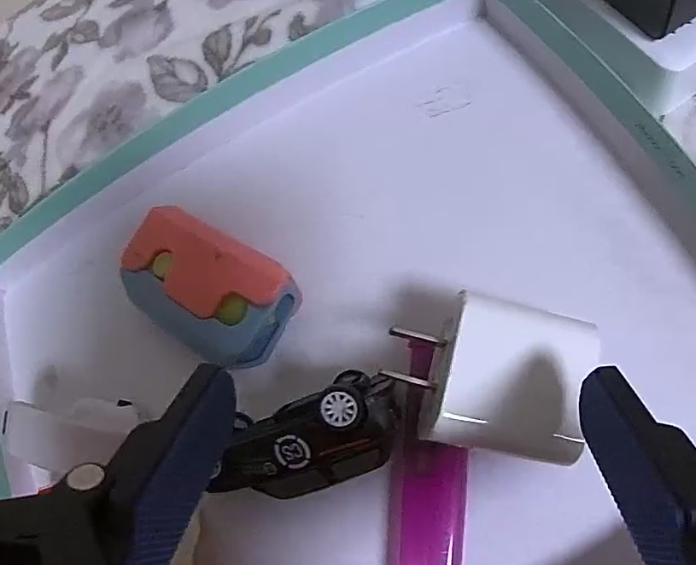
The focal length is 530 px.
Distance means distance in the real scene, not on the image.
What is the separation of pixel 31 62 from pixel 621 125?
1.225 feet

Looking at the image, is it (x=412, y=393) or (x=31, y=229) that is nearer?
(x=412, y=393)

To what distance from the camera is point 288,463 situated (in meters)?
0.140

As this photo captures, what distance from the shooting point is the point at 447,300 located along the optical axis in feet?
0.570

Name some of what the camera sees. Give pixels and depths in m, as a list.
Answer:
- white plug charger (512,393): 0.126 m
- purple lighter (426,513): 0.144 m
- black toy car (308,436): 0.139 m
- teal-rimmed white cardboard tray (666,159): 0.148 m

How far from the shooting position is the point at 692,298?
0.491 feet

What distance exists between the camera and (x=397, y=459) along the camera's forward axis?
160 millimetres

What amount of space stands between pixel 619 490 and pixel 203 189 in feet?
0.621

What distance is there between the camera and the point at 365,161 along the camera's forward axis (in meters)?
0.200

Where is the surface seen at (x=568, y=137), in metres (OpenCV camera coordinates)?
(0.083, -0.054, 0.182)

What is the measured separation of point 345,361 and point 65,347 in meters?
0.130

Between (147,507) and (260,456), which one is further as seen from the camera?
(260,456)

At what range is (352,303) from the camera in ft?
0.597

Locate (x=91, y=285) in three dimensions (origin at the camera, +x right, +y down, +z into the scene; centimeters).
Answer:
(-11.5, 0.4, 21.6)

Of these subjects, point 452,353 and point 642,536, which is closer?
point 642,536

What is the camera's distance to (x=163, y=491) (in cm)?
8.0

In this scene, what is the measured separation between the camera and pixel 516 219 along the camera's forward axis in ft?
0.579
